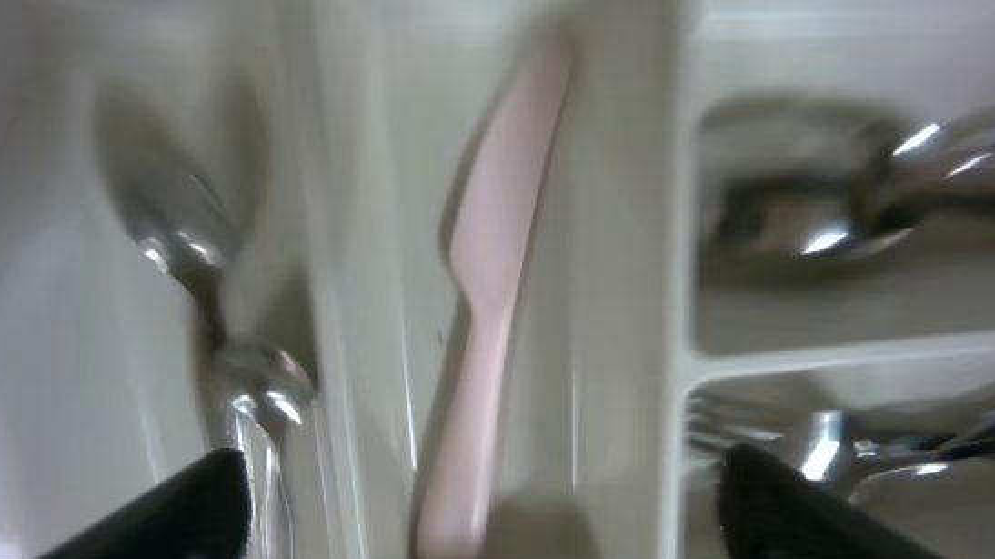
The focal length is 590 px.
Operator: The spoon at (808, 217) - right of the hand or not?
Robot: Yep.
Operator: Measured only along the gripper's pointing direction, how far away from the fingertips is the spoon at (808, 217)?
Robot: 0.094 meters.
